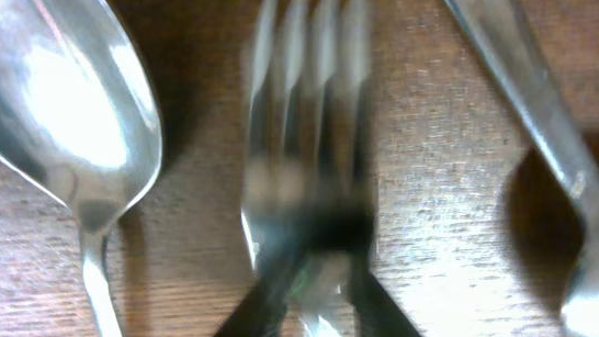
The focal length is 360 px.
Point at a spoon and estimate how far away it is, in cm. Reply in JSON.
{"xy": [64, 113], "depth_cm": 7.4}
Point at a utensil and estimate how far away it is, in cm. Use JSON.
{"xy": [308, 220], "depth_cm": 8.6}
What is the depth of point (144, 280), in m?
0.098
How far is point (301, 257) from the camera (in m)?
0.089
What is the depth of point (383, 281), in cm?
9.8
